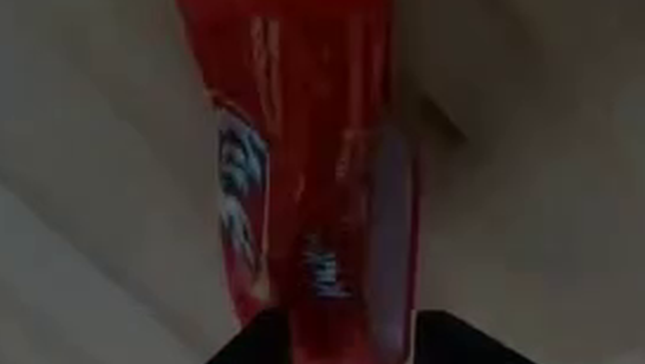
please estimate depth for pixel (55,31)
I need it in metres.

0.113 metres

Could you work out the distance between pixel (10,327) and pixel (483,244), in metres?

0.098 metres

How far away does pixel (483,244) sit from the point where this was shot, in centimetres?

12.2 centimetres

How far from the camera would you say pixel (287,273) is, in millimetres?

105 millimetres

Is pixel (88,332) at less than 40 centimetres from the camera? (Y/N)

Y

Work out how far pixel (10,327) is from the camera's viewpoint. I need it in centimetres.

15.5 centimetres

